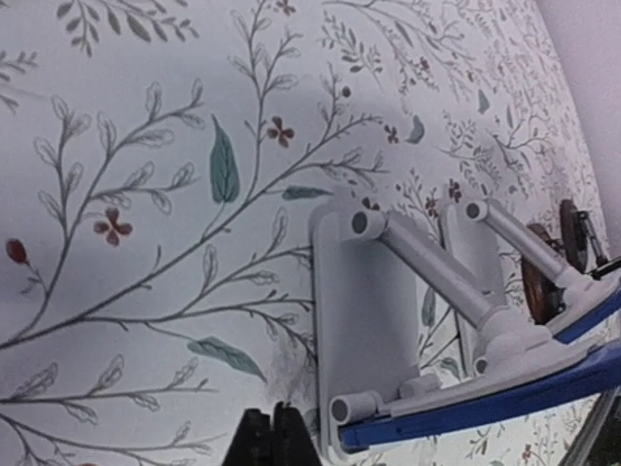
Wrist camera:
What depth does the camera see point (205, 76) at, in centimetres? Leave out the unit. 16.9
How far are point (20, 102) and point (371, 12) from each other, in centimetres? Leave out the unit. 22.3
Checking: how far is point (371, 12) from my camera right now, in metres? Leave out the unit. 0.264
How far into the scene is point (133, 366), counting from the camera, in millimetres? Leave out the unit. 131
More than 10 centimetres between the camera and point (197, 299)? Yes
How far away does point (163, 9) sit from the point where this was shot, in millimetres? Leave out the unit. 160
